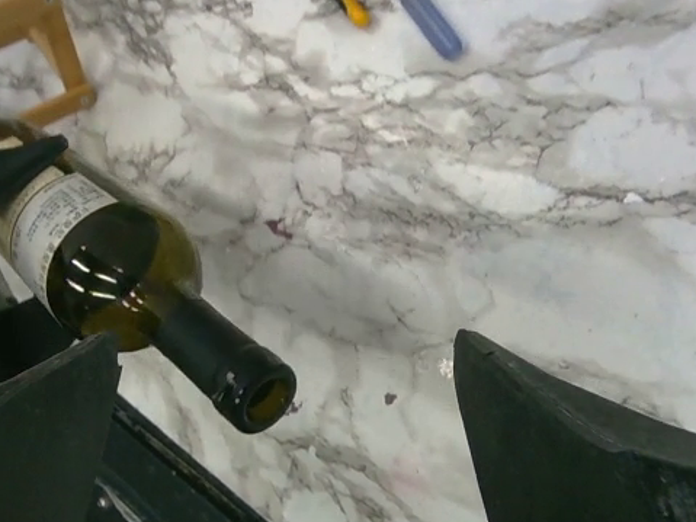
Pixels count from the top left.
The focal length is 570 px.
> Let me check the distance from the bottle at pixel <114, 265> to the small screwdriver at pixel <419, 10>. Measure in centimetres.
24.8 centimetres.
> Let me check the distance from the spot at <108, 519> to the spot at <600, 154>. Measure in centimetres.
51.1 centimetres.
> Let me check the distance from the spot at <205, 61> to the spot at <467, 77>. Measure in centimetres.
22.1 centimetres.
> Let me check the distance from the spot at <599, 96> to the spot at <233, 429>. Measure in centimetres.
34.3 centimetres.
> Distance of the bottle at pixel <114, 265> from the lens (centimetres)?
23.8 centimetres.
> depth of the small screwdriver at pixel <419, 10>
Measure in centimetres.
36.2 centimetres.
